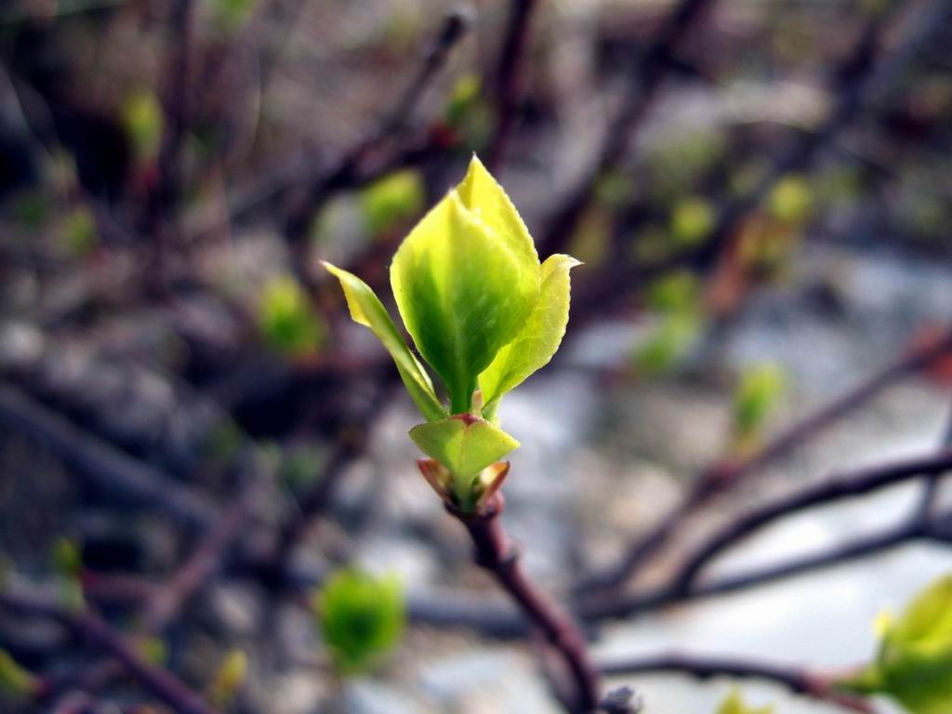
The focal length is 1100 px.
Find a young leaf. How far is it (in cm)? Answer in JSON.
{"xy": [463, 287], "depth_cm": 11.1}
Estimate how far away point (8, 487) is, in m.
0.269
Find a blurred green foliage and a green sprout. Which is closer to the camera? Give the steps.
Blurred green foliage: pixel (360, 618), depth ≈ 19.4 cm
Green sprout: pixel (468, 327), depth ≈ 11.3 cm
Comparison: 11.3 < 19.4
Answer: green sprout
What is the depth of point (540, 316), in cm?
11.5
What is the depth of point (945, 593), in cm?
14.7
